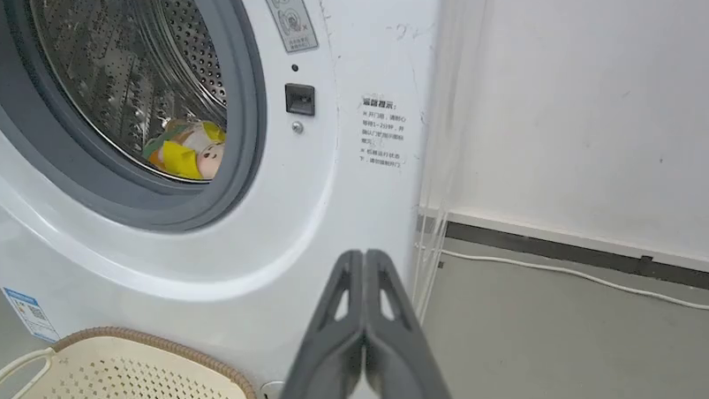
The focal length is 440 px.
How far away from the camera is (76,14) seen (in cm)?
54.4

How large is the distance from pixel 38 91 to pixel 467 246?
2.546 ft

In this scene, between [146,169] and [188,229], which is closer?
[188,229]

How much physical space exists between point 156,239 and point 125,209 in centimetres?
4.6

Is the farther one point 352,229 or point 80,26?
point 80,26

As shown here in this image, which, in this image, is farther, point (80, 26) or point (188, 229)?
point (80, 26)

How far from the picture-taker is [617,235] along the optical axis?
0.83 m

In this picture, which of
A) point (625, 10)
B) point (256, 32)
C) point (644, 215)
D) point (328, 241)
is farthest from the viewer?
point (644, 215)

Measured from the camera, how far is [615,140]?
76.4 cm

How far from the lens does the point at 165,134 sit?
64.9cm

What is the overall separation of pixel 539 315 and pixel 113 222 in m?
0.72

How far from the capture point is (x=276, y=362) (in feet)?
1.61

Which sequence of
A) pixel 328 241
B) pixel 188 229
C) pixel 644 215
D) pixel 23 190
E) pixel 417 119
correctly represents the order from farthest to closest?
pixel 644 215, pixel 23 190, pixel 188 229, pixel 328 241, pixel 417 119

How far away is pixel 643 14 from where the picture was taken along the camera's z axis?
680 mm

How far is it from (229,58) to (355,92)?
0.11 metres

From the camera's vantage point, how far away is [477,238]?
93.7 centimetres

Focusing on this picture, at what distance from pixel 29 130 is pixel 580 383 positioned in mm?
839

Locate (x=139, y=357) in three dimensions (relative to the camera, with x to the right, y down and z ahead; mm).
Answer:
(-293, 212, 563)

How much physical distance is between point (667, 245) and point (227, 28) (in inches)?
33.46

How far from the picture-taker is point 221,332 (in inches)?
19.66

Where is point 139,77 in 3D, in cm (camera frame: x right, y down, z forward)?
(-29.6, -16.6, 63.4)

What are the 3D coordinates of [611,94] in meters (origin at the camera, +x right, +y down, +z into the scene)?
(0.419, -0.170, 0.739)

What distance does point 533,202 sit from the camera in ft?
2.82
